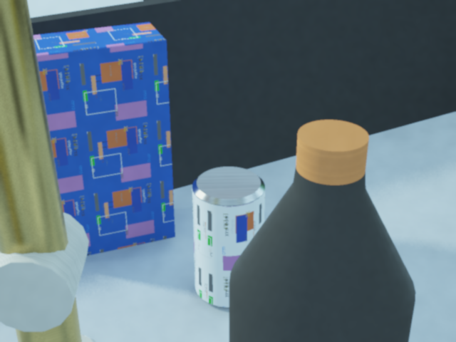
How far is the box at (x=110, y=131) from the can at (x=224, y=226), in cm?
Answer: 15.5 cm
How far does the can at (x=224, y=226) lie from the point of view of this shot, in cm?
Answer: 62.3 cm
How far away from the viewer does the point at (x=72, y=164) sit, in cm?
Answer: 69.1 cm
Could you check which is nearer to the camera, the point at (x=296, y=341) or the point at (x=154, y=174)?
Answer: the point at (x=296, y=341)
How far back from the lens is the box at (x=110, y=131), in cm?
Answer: 68.9 cm
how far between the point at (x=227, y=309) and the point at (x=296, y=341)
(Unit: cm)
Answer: 37.6 cm
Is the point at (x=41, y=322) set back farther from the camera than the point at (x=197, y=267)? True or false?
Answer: false
